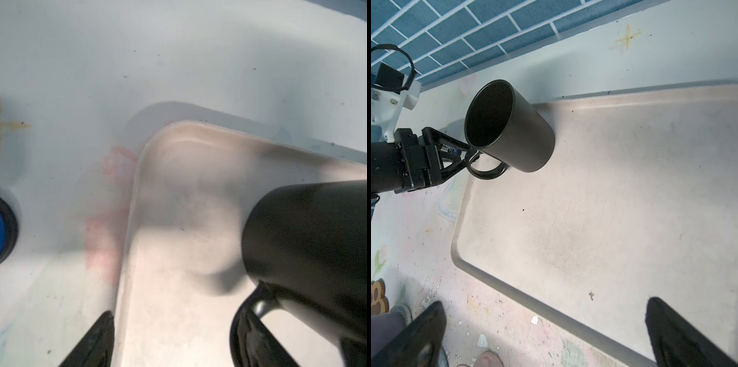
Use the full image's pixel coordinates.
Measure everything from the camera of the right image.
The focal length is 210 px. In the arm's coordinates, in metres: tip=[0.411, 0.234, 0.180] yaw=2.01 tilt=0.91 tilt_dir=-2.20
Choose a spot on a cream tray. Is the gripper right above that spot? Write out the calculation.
Cream tray: pixel (625, 206)
Spot straight below the gripper: (618, 280)
Offset right in the picture ≈ 0.017 m
Offset up in the picture ≈ 0.075 m
Picture right, in the arm's axes = (cos(yaw), sin(yaw)) = (cos(2.01), sin(2.01)) = (-0.425, 0.905)
Picture up, in the arm's axes = (-sin(yaw), cos(yaw)) = (-0.905, -0.425)
Move = offset right × picture right + offset up × picture up = 0.017 × (-0.425, 0.905) + 0.075 × (-0.905, -0.425) = (-0.075, -0.016) m
Target = tip + move = (0.411, 0.234) + (-0.075, -0.016) = (0.336, 0.218) m
Length of the move = √((-0.075)² + (-0.016)²) = 0.077 m
Lined up (within 0.02 m)? 0.077 ≥ 0.02, so no
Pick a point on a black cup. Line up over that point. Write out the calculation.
Black cup: pixel (515, 133)
Spot straight below the gripper: (618, 280)
Offset right in the picture ≈ -0.080 m
Offset up in the picture ≈ 0.150 m
Picture right, in the arm's axes = (cos(yaw), sin(yaw)) = (cos(2.01), sin(2.01)) = (-0.425, 0.905)
Picture up, in the arm's axes = (-sin(yaw), cos(yaw)) = (-0.905, -0.425)
Move = offset right × picture right + offset up × picture up = -0.080 × (-0.425, 0.905) + 0.150 × (-0.905, -0.425) = (-0.102, -0.136) m
Target = tip + move = (0.411, 0.234) + (-0.102, -0.136) = (0.309, 0.098) m
Length of the move = √((-0.102)² + (-0.136)²) = 0.170 m
Lined up already (within 0.02 m)? 0.170 ≥ 0.02, so no
